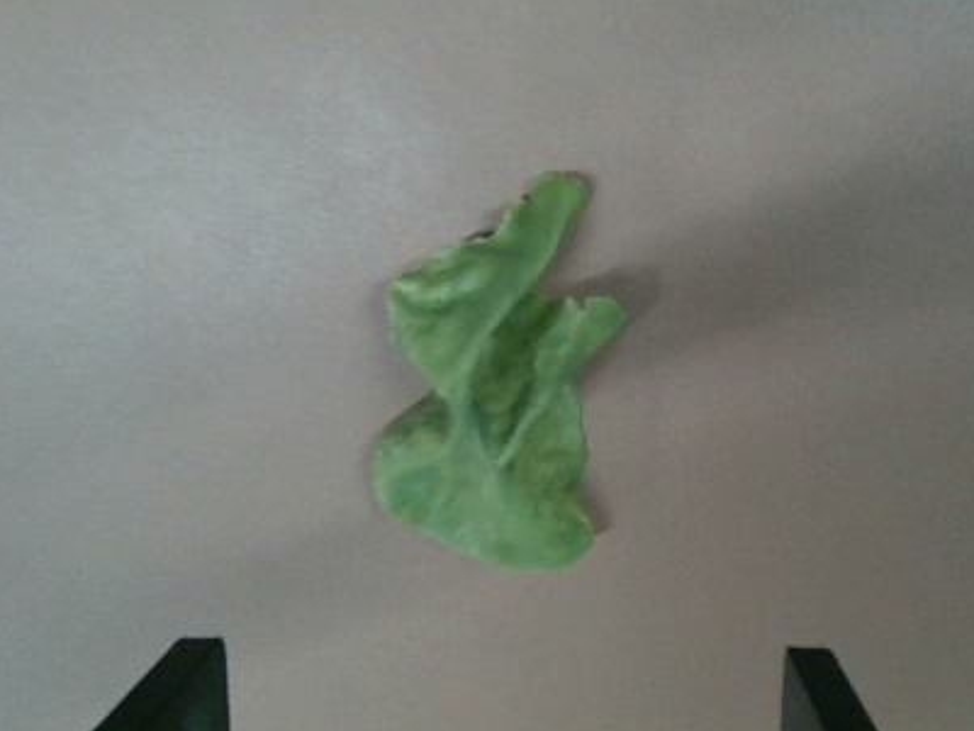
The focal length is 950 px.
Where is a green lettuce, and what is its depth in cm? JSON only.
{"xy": [478, 461], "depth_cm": 27.8}
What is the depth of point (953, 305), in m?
0.301
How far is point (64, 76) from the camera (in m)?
0.285
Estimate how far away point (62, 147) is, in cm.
29.0
